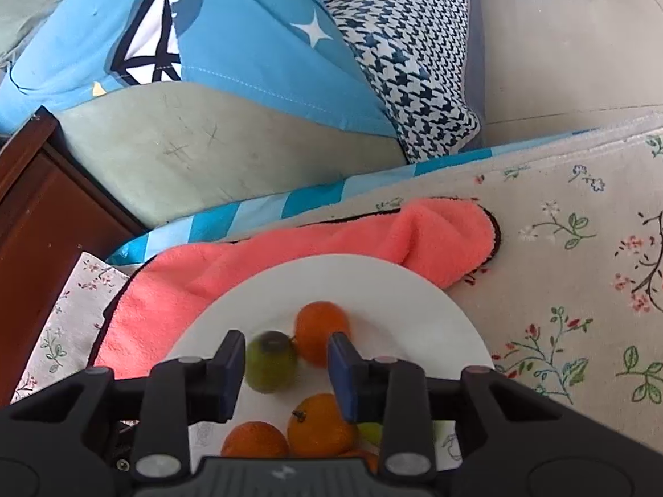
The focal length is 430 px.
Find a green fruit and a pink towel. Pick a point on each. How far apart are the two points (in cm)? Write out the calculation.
Green fruit: at (270, 361), depth ≈ 19.4 cm
Pink towel: at (197, 292), depth ≈ 27.9 cm
Difference in the image plane ≈ 5.5 cm
Depth difference = 27.9 − 19.4 = 8.5 cm
Total distance = √(difference in the image plane² + depth difference²) = √(5.5² + 8.5²) = 10.1 cm
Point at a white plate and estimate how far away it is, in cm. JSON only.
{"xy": [408, 292], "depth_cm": 19.0}
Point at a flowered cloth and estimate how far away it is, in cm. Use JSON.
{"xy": [602, 315], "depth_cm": 14.7}
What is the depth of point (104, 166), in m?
0.424
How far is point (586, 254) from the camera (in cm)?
16.7
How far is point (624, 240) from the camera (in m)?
0.157
